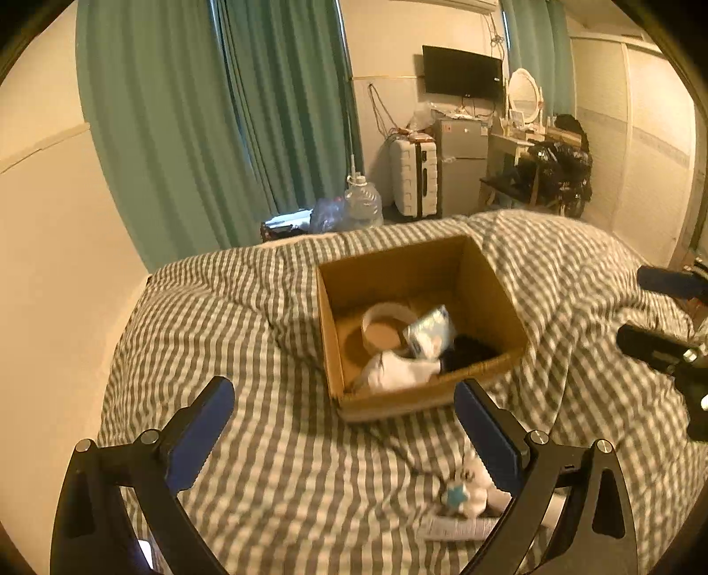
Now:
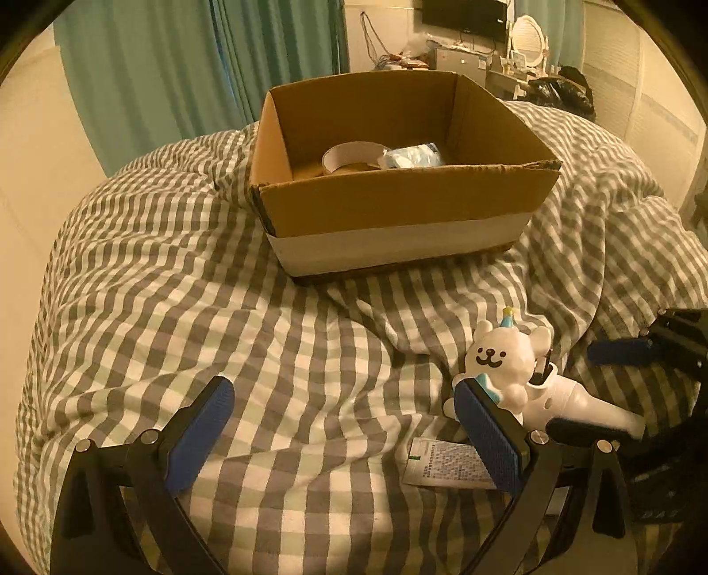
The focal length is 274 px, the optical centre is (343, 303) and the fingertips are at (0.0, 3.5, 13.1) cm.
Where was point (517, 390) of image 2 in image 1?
[478, 493]
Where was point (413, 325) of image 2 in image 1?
[424, 451]
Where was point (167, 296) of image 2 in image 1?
[276, 449]
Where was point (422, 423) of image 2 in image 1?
[427, 508]
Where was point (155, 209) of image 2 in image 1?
[232, 359]
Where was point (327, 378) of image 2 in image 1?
[375, 488]
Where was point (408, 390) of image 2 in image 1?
[420, 491]
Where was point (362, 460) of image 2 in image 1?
[396, 528]
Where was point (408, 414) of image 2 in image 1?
[419, 504]
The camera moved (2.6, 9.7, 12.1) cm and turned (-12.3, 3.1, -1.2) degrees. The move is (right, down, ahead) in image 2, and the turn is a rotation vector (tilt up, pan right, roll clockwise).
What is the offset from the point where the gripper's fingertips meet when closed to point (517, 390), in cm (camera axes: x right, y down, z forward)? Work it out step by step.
Match in image 1: (478, 493)
Lens distortion: too large to triangulate
Depth by eye ≈ 11.7 cm
Right of the camera ≈ 9.1 cm
Down from the camera ≈ 4.6 cm
Offset = (right, down, depth) - fingertips = (9.1, 4.6, 11.7) - (0.0, 3.5, 13.1) = (9.1, 1.1, -1.4) cm
Would closing now pinch that exact spot? no
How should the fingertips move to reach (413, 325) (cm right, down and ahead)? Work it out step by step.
Match in image 1: (424, 451)
Lens distortion: too large to triangulate
Depth by eye ≈ 19.6 cm
Right of the camera = (x - centre x) × depth / focal length = (413 - 343) × 19.6 / 274 = 5.0 cm
Down from the camera = (y - centre y) × depth / focal length = (325 - 303) × 19.6 / 274 = 1.6 cm
Offset = (right, down, depth) - fingertips = (5.0, 1.6, 19.6) - (0.0, 3.5, 13.1) = (5.0, -1.9, 6.5) cm
Would closing now pinch that exact spot? no
